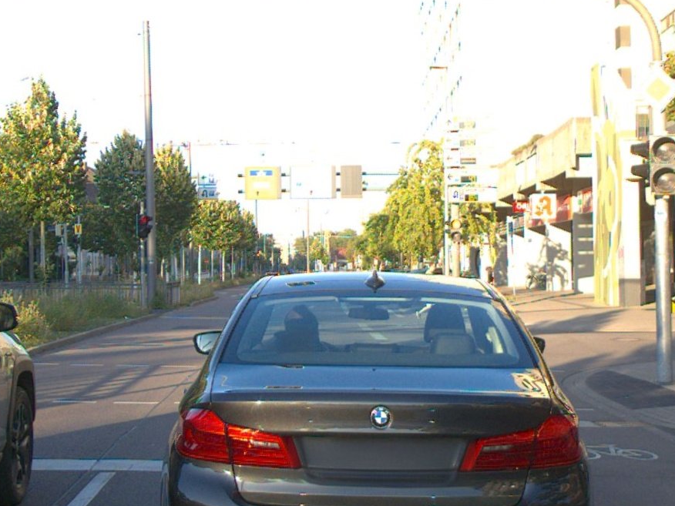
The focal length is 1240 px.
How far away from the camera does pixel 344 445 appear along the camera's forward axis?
4591 mm

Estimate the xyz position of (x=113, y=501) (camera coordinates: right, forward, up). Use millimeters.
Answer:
(-1455, 8046, -1539)

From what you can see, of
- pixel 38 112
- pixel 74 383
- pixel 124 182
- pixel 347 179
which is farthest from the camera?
pixel 347 179

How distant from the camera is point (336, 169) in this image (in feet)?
246

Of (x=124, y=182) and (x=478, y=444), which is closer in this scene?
(x=478, y=444)

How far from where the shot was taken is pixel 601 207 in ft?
147

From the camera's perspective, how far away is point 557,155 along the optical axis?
51.3 m

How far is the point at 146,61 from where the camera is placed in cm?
4471

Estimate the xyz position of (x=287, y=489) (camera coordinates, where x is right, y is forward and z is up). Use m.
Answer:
(-0.19, 4.57, -0.83)

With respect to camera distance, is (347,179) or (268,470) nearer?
(268,470)

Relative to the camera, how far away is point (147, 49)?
147 ft

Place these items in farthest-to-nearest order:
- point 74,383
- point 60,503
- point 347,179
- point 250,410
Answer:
1. point 347,179
2. point 74,383
3. point 60,503
4. point 250,410

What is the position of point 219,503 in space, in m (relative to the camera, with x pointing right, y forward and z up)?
(-0.43, 4.57, -0.88)

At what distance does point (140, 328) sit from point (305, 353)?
25.3 meters

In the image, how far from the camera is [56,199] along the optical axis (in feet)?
114

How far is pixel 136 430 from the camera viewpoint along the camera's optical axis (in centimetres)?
1147

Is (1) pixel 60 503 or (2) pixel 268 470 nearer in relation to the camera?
(2) pixel 268 470

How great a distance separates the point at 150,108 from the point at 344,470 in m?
41.1

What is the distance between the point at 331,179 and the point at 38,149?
4146 centimetres

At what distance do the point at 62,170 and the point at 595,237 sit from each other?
822 inches

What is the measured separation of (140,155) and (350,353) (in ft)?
156

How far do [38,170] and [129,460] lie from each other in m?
25.5

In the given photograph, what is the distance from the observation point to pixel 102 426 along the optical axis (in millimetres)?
11701
